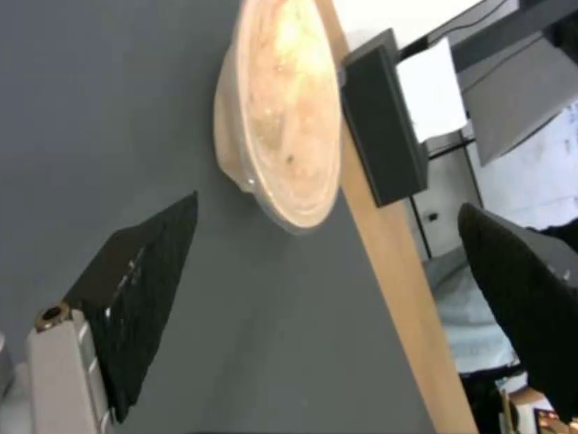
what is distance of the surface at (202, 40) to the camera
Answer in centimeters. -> 30.6
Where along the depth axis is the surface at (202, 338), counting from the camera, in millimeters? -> 244
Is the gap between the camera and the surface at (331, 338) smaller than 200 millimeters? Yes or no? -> no
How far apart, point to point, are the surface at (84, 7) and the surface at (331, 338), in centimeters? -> 31.6
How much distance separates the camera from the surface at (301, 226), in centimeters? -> 25.5
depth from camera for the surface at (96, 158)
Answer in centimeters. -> 20.9
